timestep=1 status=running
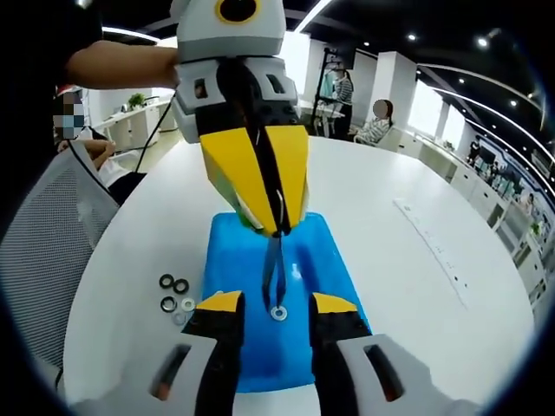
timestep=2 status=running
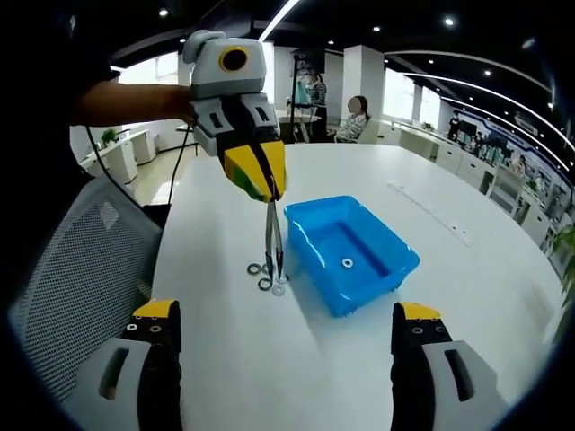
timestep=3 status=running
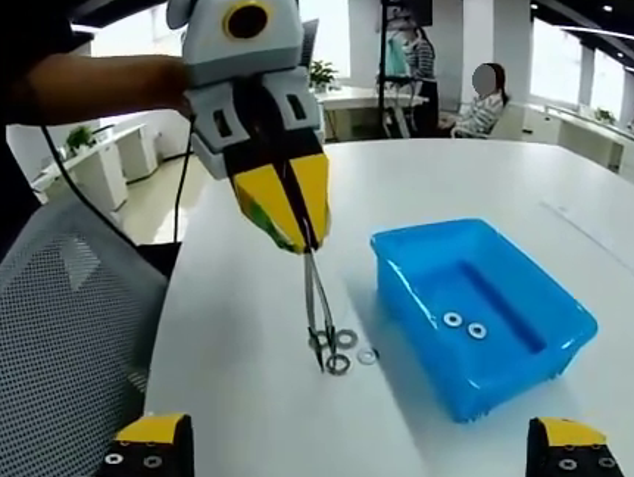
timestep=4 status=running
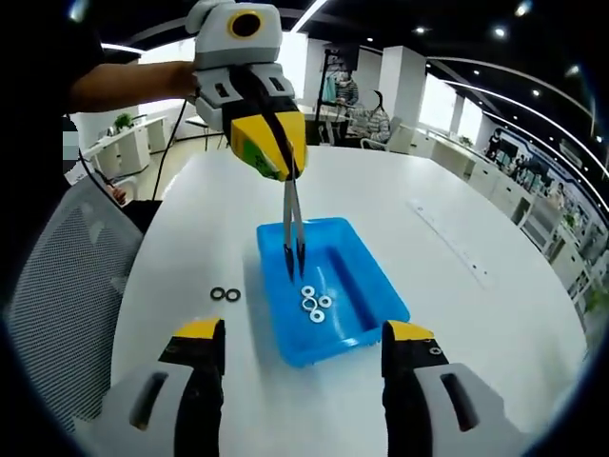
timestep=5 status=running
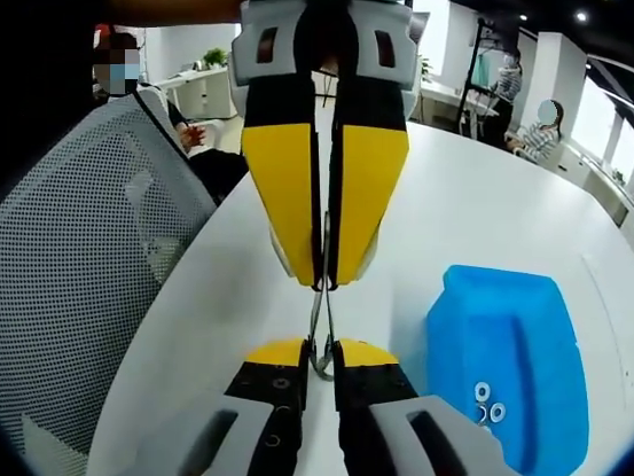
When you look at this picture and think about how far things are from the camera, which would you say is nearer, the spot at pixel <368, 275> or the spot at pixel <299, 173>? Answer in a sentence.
Comparing the spot at pixel <368, 275> with the spot at pixel <299, 173>, the nearer to the camera is the spot at pixel <299, 173>.

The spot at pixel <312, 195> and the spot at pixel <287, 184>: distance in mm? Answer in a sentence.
The straight-line distance between the spot at pixel <312, 195> and the spot at pixel <287, 184> is 8 mm.

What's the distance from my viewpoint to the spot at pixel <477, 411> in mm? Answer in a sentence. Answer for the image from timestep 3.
In camera coordinates, the spot at pixel <477, 411> has a depth of 147 mm.

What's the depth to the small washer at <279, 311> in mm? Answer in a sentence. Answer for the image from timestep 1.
Looking through the camera, the small washer at <279, 311> is about 161 mm away.

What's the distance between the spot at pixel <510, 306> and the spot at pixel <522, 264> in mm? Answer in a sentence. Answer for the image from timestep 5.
The spot at pixel <522, 264> lies at a distance from the spot at pixel <510, 306> of about 102 mm.

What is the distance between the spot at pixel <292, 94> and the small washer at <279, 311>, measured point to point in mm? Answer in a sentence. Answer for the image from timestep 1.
The direct distance between the spot at pixel <292, 94> and the small washer at <279, 311> works out to 181 mm.

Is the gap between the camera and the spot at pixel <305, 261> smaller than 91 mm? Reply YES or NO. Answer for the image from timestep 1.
NO

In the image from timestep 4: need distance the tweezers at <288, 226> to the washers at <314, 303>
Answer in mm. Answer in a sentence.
The tweezers at <288, 226> and the washers at <314, 303> are 121 mm apart.

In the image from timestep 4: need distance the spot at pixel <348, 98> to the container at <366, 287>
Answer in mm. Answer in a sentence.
The Euclidean distance from the spot at pixel <348, 98> to the container at <366, 287> measures 2027 mm.

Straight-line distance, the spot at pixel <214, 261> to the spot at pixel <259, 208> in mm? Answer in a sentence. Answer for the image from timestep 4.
The distance separating the spot at pixel <214, 261> and the spot at pixel <259, 208> is roughly 145 mm.

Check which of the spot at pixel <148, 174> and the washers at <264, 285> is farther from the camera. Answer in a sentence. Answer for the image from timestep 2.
Comparing how far the spot at pixel <148, 174> and the washers at <264, 285> are from the camera, the farther is the spot at pixel <148, 174>.

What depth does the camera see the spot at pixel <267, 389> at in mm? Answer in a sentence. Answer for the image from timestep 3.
The spot at pixel <267, 389> is at a depth of 201 mm.

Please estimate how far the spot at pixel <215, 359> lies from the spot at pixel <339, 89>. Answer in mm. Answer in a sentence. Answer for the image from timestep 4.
The spot at pixel <215, 359> and the spot at pixel <339, 89> sit about 2086 mm from each other.

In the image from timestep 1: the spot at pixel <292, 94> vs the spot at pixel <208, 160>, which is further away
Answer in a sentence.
Of the spot at pixel <292, 94> and the spot at pixel <208, 160>, the more remote from the camera is the spot at pixel <292, 94>.

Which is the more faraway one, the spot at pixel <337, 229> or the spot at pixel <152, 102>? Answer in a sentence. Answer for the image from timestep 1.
Of the spot at pixel <337, 229> and the spot at pixel <152, 102>, the camera is farther from the spot at pixel <152, 102>.

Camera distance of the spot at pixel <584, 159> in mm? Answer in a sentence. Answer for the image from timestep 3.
The camera sees the spot at pixel <584, 159> at a depth of 757 mm.

